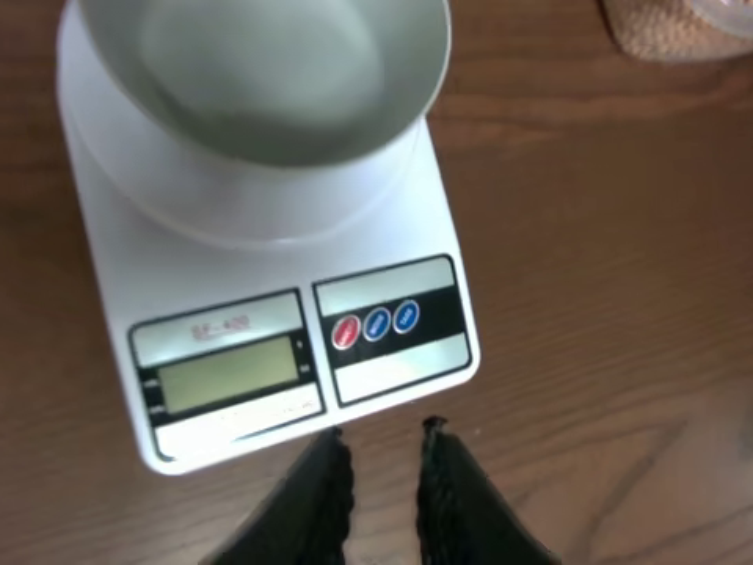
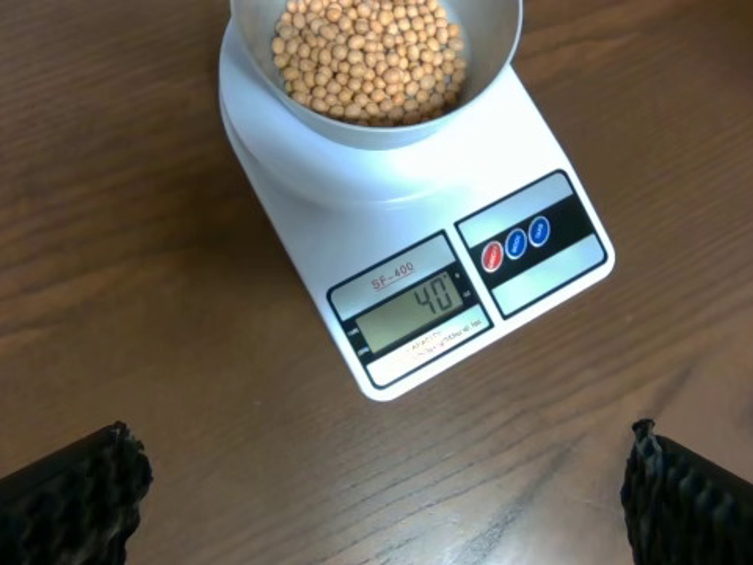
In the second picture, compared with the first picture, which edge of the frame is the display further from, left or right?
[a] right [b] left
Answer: b
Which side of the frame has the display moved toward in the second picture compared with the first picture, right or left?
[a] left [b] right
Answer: b
